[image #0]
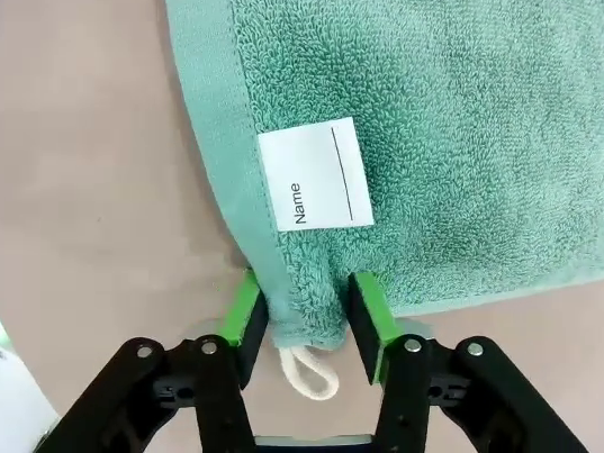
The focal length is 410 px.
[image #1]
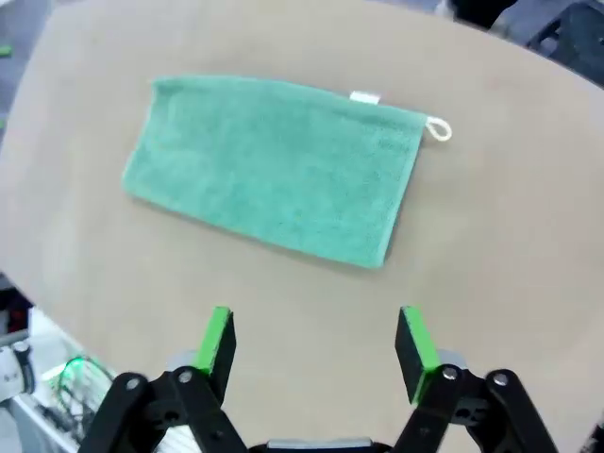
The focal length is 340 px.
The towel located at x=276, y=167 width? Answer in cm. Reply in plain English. I'd put it at 17.9 cm.
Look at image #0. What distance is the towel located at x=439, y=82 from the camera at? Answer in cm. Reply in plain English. 12.0 cm, roughly.
